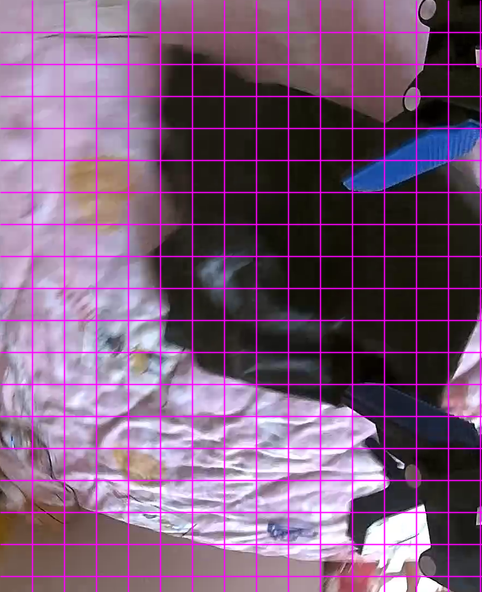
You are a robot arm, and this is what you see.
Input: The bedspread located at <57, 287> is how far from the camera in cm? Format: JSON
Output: {"estimate_cm": 50}
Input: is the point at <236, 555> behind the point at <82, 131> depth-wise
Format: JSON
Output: {"estimate": true}
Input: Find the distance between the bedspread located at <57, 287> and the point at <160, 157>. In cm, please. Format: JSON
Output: {"estimate_cm": 28}
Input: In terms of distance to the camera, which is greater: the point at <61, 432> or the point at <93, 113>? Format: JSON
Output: {"estimate": "point at <61, 432>"}
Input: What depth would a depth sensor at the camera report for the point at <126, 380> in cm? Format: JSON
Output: {"estimate_cm": 54}
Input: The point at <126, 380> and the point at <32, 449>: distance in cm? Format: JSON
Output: {"estimate_cm": 51}
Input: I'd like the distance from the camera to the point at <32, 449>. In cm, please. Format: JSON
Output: {"estimate_cm": 72}
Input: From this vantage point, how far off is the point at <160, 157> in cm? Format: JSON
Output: {"estimate_cm": 38}
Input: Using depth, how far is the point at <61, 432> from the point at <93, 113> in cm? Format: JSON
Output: {"estimate_cm": 67}
